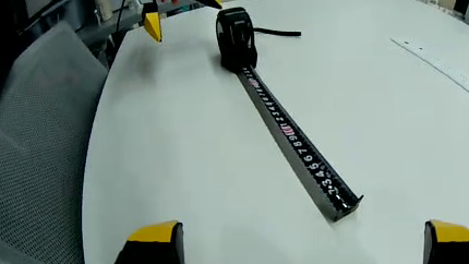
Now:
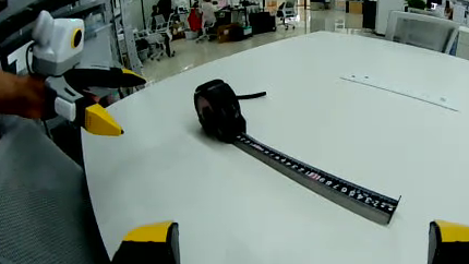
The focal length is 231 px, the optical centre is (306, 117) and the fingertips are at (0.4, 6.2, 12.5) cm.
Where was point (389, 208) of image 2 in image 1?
[344, 203]
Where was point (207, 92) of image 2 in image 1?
[224, 17]
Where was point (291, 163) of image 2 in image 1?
[275, 108]
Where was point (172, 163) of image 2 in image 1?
[177, 78]
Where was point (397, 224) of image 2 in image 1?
[346, 225]
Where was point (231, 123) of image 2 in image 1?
[241, 53]
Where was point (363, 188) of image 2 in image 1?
[330, 166]
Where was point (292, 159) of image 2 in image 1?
[279, 105]
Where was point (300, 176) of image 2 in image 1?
[276, 126]
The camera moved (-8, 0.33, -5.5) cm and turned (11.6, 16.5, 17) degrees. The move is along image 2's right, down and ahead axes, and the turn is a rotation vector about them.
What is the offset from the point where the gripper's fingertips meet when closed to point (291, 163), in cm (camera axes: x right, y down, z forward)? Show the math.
Match in image 1: (275, 108)
Lens distortion: small
Corrected for the turn = (275, 108) rotated by (-11.6, -16.5, -17) degrees = (208, 177)
Parallax in x = 208 - 291 = -83 px
Pixels from centre = 208 - 306 = -98 px
Depth = (focal length * move right - pixels from centre * move ahead) / parallax = (231 * (-8) - (-98) * (-5.5)) / (-83) = (-1848 - 539) / (-83) = -2387 / (-83) = 28.8 cm
Right of the camera = (x - centre x) * depth / focal length = (291 - 306) * 28.8 / 231 = -1.9 cm
Down from the camera = (y - centre y) * depth / focal length = (163 - 117) * 28.8 / 231 = 5.7 cm
From the fingertips = (right, down, depth) - fingertips = (-1.9, 5.7, 28.8) - (0.4, 6.2, 12.5) = (-2.3, -0.5, 16.3) cm
Between the fingers? no
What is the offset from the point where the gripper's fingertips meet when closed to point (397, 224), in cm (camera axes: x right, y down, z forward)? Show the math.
Match in image 1: (346, 225)
Lens distortion: too large to triangulate
Depth ≈ 21.2 cm
Right of the camera ≈ 9.6 cm
Down from the camera ≈ 11.3 cm
From the fingertips = (right, down, depth) - fingertips = (9.6, 11.3, 21.2) - (0.4, 6.2, 12.5) = (9.2, 5.1, 8.7) cm
Between the fingers? no
